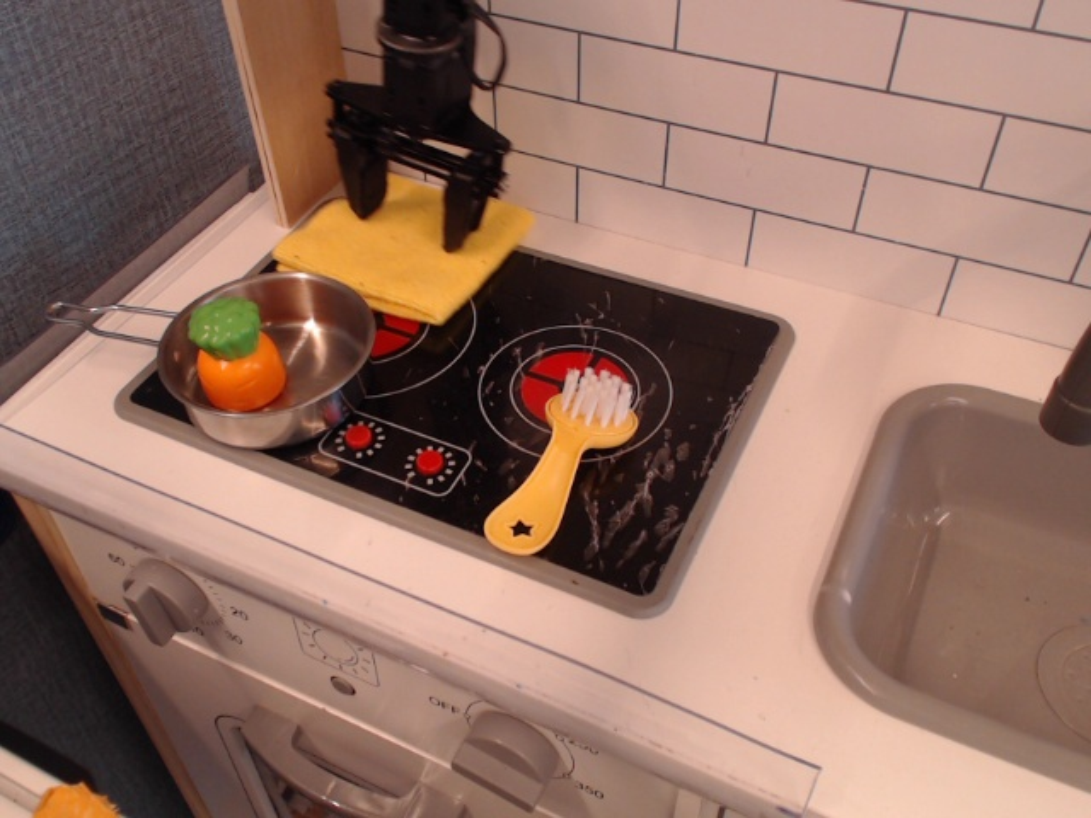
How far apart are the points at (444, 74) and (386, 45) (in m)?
0.032
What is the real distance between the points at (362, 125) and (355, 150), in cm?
1.4
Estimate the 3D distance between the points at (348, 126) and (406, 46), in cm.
7.1
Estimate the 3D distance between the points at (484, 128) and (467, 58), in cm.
3.4
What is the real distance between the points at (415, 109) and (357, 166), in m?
0.053
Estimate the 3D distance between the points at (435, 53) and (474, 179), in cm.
6.3
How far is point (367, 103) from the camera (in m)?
0.515
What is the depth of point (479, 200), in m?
0.523
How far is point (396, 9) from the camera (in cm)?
46.4
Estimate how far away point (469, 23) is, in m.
0.493
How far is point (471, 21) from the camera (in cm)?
49.4
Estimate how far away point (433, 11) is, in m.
0.459
